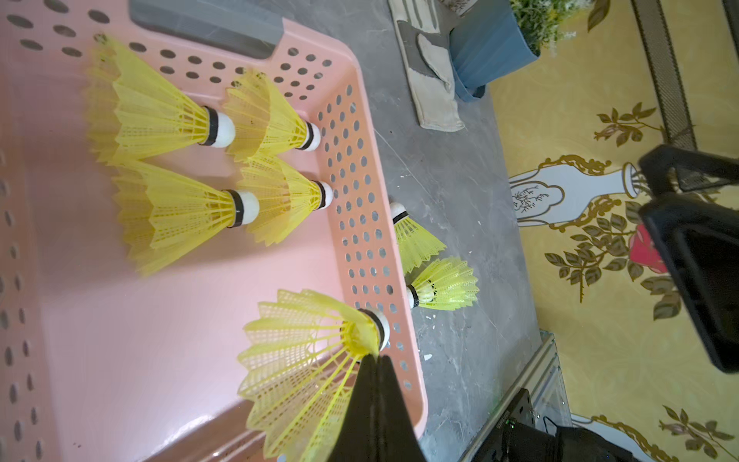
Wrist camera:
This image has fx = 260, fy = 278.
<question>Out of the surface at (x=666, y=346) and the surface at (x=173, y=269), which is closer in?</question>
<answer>The surface at (x=173, y=269).</answer>
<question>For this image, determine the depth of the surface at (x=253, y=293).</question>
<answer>About 20.9 centimetres.</answer>
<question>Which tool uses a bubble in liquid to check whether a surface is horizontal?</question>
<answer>A spirit level.</answer>
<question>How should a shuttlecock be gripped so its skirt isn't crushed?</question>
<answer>Gently, by its firm rounded base.</answer>
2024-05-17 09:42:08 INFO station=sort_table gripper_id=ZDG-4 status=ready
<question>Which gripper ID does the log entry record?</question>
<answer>The log entry records the gripper ID as ZDG-4.</answer>
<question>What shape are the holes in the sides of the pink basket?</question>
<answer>The holes are small and rounded, like ovals.</answer>
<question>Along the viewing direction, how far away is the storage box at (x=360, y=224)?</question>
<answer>About 23.2 centimetres.</answer>
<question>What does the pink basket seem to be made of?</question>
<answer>Plastic.</answer>
